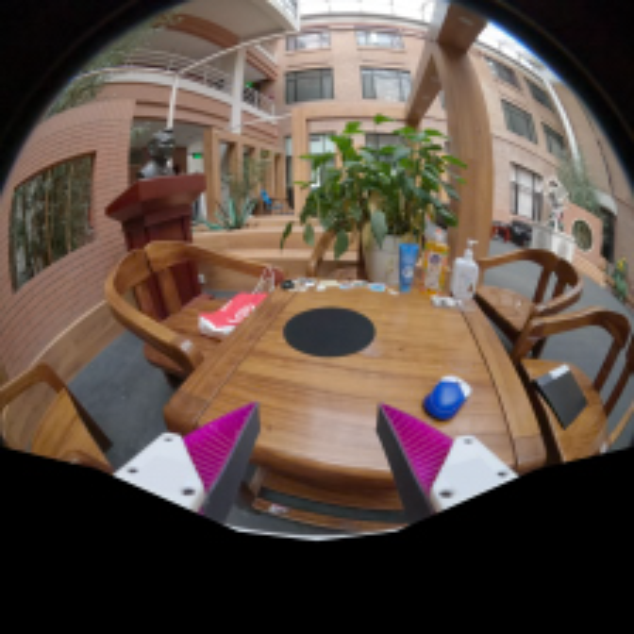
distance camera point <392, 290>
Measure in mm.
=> It's about 792 millimeters away.
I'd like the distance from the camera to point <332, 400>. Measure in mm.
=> Point <332, 400> sits about 393 millimeters away.
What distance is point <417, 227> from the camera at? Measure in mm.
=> Estimated at 1074 millimeters.
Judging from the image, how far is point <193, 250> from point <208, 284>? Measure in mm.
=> Around 1374 millimeters, point to point.
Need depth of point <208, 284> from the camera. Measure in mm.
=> Around 2367 millimeters.
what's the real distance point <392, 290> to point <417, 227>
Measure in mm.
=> The distance is about 501 millimeters.
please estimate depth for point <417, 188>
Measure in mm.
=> About 904 millimeters.
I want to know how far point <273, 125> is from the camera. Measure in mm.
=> 5894 millimeters from the camera.
